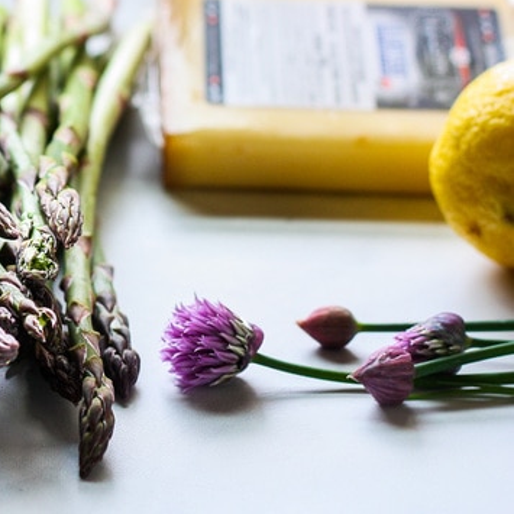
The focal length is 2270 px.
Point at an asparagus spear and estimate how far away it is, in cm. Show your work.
Pixel: (102, 280)
Edge pixels: (84, 475), (132, 28)
Size in the image = √((132 − 84)² + (475 − 28)²) = 450 px
Actual size ≈ 11.0 cm
Depth = focal length × actual size ÷ size in the image = 2270 × 11.0 ÷ 450 = 55.5 cm
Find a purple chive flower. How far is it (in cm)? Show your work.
Pixel: (207, 345)
Edge pixels: (161, 355), (262, 332)
Size in the image = √((262 − 161)² + (355 − 332)²) = 104 px
Actual size ≈ 2.5 cm
Depth = focal length × actual size ÷ size in the image = 2270 × 2.5 ÷ 104 = 54.6 cm
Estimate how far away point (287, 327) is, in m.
0.578
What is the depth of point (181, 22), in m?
0.666
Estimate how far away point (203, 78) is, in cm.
65.1
